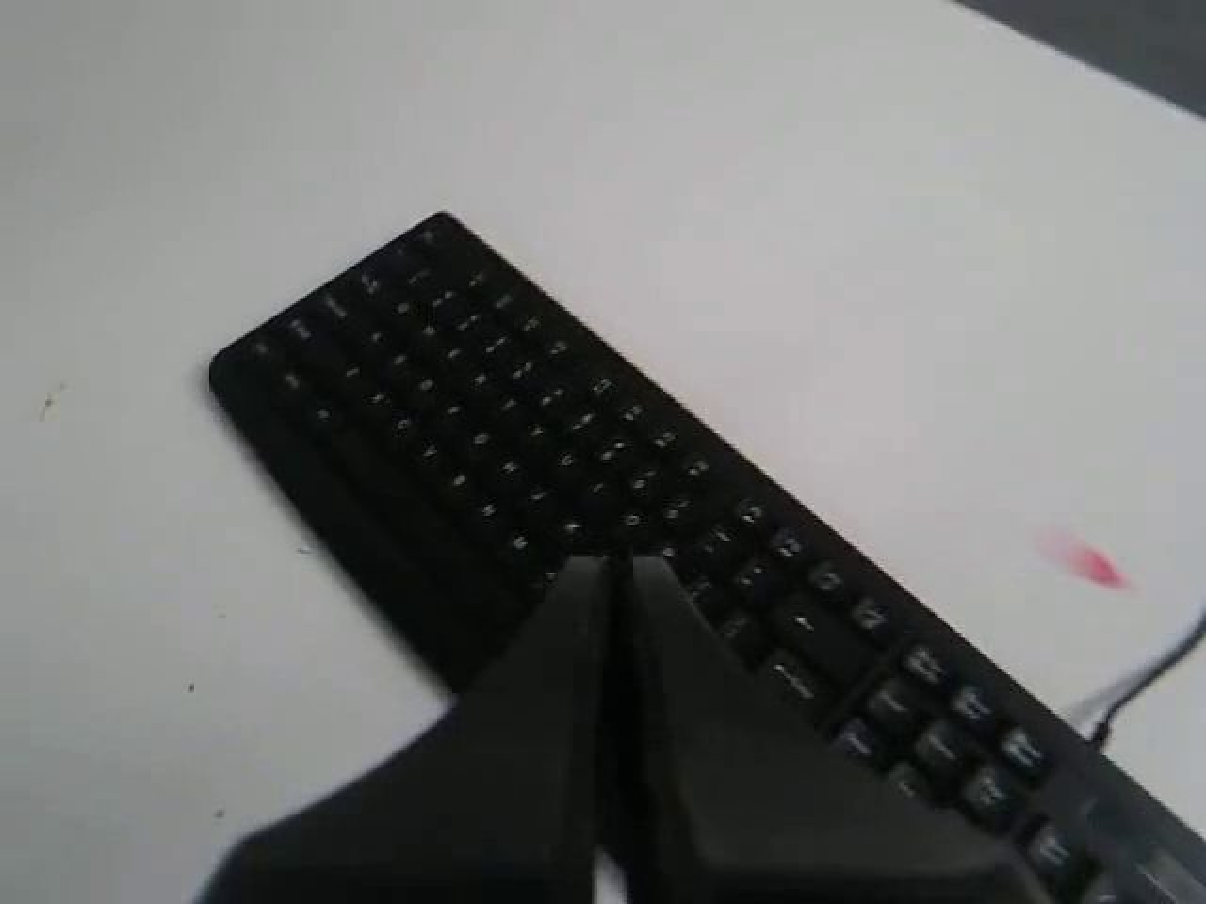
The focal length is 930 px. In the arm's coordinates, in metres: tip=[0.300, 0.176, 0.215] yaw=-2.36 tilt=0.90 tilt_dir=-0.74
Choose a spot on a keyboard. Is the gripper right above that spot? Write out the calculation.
Keyboard: at (462, 441)
Where the gripper would land: (624, 862)
Gap right in the image ≈ -0.066 m
Gap up in the image ≈ 0.154 m
Image right, in the arm's axes = (cos(yaw), sin(yaw)) = (cos(-2.36), sin(-2.36)) = (-0.710, -0.704)
Image up, in the arm's axes = (-sin(yaw), cos(yaw)) = (0.704, -0.710)
Move = gap right × image right + gap up × image up = -0.066 × (-0.710, -0.704) + 0.154 × (0.704, -0.710) = (0.155, -0.063) m
New position = tip + move = (0.300, 0.176) + (0.155, -0.063) = (0.455, 0.113) m
Length of the move = √(0.155² + (-0.063)²) = 0.167 m
Lined up (within 0.02 m)? 0.167 ≥ 0.02, so no
